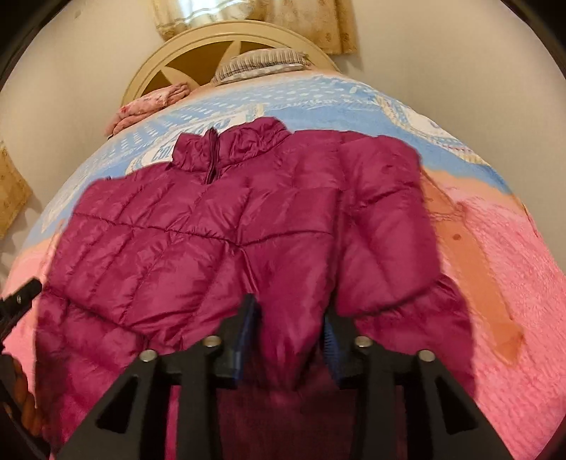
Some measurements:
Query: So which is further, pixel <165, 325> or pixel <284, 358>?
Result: I'd go with pixel <165, 325>.
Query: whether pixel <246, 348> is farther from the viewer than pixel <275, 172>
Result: no
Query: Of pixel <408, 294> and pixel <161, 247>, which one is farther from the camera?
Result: I'd go with pixel <161, 247>.
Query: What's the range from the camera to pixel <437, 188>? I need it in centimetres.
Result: The depth is 18.7 cm.
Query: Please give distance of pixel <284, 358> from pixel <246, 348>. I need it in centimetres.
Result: Roughly 2.3 cm.
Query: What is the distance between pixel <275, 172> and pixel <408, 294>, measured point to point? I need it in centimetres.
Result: Roughly 17.2 cm in a straight line.
